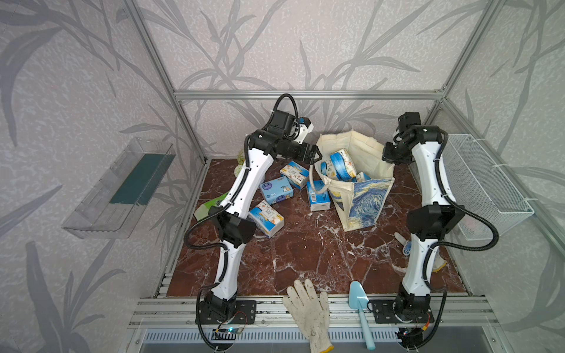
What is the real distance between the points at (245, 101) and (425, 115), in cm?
87.4
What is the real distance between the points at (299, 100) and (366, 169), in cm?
45.3
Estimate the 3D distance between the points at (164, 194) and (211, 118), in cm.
41.4
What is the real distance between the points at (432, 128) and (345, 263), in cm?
57.5
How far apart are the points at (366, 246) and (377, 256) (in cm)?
5.3
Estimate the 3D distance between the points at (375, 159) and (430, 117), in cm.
39.9
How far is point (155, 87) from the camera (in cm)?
87.1
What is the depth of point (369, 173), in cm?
101.0
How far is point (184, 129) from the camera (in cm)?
107.6
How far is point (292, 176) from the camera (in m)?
1.058
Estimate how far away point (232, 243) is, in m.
0.593
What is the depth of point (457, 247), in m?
0.538
